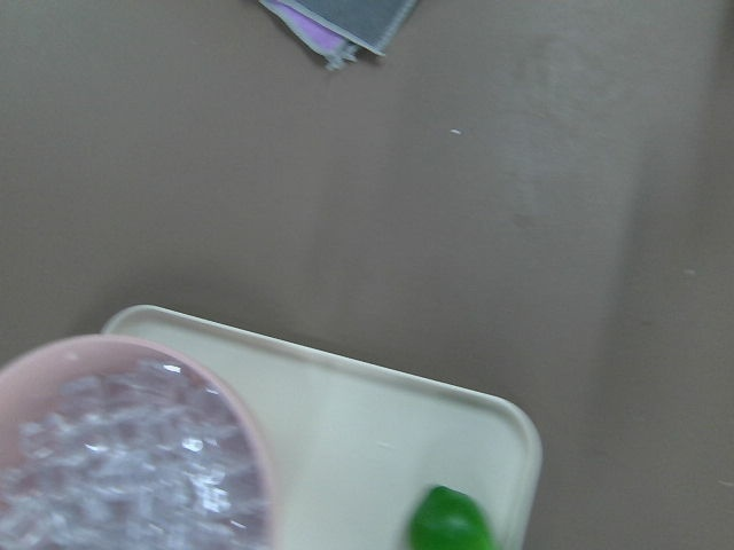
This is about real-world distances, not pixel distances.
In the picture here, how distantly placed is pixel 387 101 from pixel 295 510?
29.0cm

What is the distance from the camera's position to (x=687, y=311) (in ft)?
1.100

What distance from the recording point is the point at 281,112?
0.399 m

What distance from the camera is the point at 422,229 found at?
36.8 cm

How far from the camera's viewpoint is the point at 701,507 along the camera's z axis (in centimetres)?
31.5

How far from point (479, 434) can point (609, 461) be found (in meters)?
0.079

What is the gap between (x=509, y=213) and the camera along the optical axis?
1.187ft

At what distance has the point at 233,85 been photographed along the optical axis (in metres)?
0.409

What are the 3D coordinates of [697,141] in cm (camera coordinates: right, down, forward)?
(22.0, -8.8, 35.3)

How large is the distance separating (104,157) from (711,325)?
0.446 meters

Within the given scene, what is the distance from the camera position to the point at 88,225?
0.405 m

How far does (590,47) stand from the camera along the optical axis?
0.374 meters

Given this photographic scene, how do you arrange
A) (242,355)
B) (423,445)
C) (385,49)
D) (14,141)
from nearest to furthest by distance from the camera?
(423,445) < (242,355) < (385,49) < (14,141)

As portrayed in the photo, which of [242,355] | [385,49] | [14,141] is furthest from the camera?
[14,141]

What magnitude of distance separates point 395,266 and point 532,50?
0.184 m

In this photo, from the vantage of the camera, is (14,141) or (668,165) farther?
(14,141)

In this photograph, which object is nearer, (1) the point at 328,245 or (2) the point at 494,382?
(2) the point at 494,382

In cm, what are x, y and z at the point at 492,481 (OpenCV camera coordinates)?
(7.8, 13.1, 33.2)

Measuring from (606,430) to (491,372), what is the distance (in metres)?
0.077

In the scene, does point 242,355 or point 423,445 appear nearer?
point 423,445

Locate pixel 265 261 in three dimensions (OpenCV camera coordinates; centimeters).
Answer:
(-7.4, -0.8, 38.0)

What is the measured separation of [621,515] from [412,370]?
0.498 feet

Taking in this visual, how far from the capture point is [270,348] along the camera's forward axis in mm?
364
